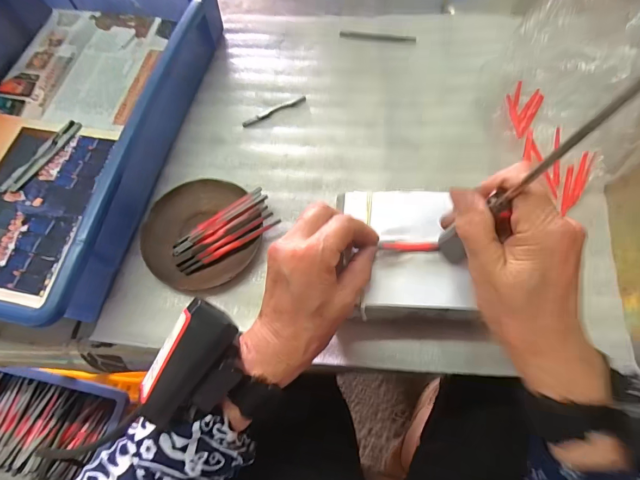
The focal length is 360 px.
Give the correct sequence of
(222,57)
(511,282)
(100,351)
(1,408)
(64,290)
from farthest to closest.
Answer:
1. (1,408)
2. (222,57)
3. (100,351)
4. (64,290)
5. (511,282)

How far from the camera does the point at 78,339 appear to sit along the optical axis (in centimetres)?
33.7

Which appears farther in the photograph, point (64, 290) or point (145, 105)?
point (145, 105)

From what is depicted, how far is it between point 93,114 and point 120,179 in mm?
174

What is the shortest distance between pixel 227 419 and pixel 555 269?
0.688 ft

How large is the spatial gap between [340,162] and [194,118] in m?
0.18

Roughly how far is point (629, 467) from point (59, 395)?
0.65 metres

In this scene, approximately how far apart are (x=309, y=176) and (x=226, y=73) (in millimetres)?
184

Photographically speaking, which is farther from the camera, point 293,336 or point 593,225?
point 593,225

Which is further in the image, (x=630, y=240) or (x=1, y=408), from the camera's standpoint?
(x=1, y=408)

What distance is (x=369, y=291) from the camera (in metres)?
0.28

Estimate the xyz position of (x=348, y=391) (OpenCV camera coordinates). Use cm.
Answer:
(6.5, 34.4, 82.9)

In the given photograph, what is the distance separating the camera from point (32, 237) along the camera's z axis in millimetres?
375

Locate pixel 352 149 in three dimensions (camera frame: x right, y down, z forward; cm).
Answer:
(3.6, -10.0, 40.0)

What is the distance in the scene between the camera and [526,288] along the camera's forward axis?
7.87 inches

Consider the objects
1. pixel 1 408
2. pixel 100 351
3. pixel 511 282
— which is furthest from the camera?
pixel 1 408

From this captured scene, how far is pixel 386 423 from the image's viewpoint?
31.10 inches

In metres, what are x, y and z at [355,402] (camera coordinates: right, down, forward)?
(0.080, 0.367, 0.818)

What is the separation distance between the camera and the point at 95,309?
0.33 metres

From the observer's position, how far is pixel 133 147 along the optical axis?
0.34 metres

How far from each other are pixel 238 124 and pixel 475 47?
293 mm

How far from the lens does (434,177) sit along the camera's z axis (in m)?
0.37

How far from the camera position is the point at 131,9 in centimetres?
48.9
